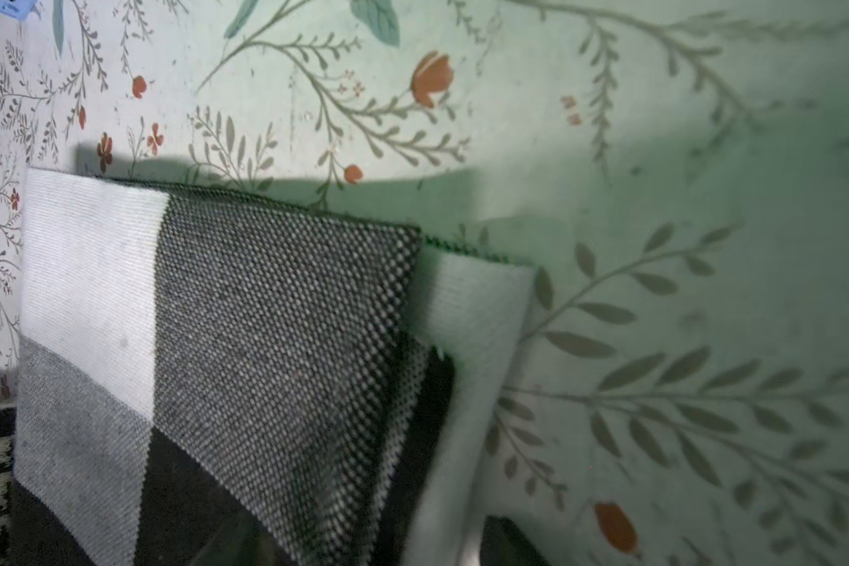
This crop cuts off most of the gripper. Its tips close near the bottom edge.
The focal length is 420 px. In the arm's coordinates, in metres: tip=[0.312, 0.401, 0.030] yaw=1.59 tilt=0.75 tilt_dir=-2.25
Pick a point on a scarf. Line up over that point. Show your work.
Scarf: pixel (247, 336)
Spot straight below the gripper: (378, 540)
Offset right in the picture ≈ -0.041 m
Offset up in the picture ≈ 0.041 m
Picture right, in the arm's axes = (cos(yaw), sin(yaw)) = (cos(1.59), sin(1.59)) = (-0.019, 1.000)
Picture up, in the arm's axes = (-sin(yaw), cos(yaw)) = (-1.000, -0.019)
Move = offset right × picture right + offset up × picture up = -0.041 × (-0.019, 1.000) + 0.041 × (-1.000, -0.019) = (-0.040, -0.042) m
New position = tip + move = (0.312, 0.401) + (-0.040, -0.042) = (0.272, 0.359) m
Distance to move = √((-0.040)² + (-0.042)²) = 0.058 m
Lined up to begin with (within 0.02 m)? 0.058 ≥ 0.02, so no
